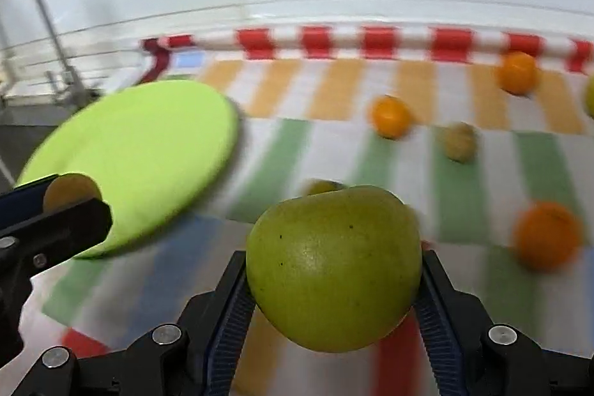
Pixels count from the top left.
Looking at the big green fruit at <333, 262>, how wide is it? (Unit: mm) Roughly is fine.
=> 45 millimeters
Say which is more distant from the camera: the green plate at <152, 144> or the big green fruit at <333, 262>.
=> Probably the green plate.
